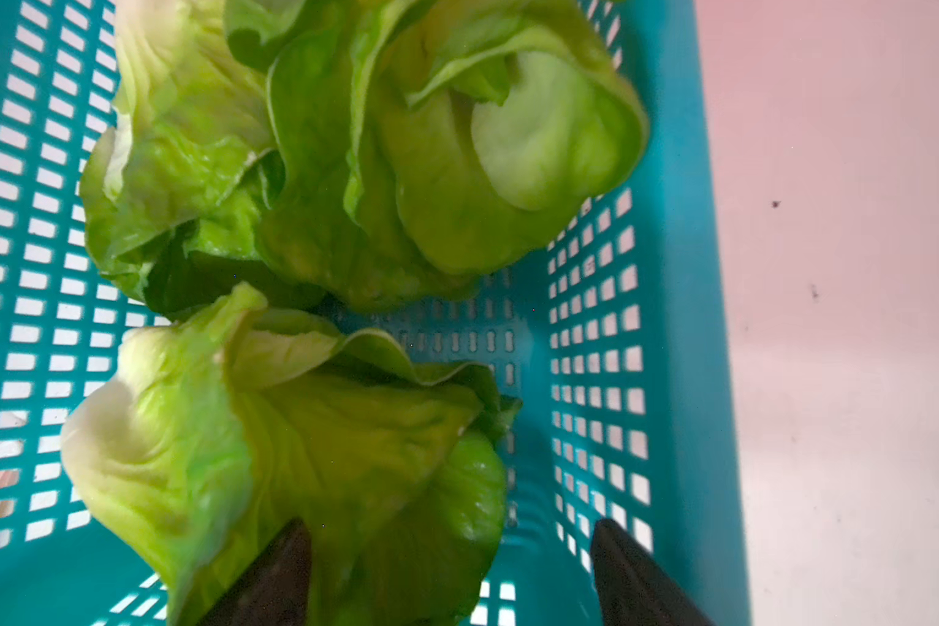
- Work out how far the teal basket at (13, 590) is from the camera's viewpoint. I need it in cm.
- I'd say 16.3 centimetres.
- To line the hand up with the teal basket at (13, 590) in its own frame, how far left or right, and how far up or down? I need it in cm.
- Shift 17.4 centimetres left and 7.9 centimetres down.
